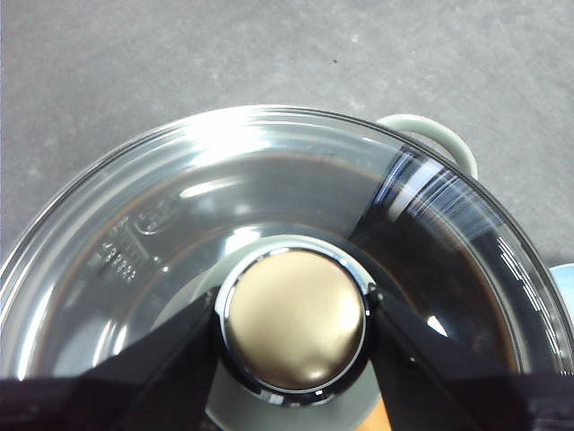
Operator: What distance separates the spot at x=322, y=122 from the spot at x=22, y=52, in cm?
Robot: 35.4 centimetres.
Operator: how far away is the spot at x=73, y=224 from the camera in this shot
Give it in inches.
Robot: 7.1 inches.
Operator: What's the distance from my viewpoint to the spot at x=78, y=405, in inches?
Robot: 2.4 inches.
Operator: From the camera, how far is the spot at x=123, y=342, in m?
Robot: 0.201 metres.
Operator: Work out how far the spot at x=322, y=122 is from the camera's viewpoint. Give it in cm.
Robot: 21.3 centimetres.
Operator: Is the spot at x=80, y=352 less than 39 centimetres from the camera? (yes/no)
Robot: Yes.
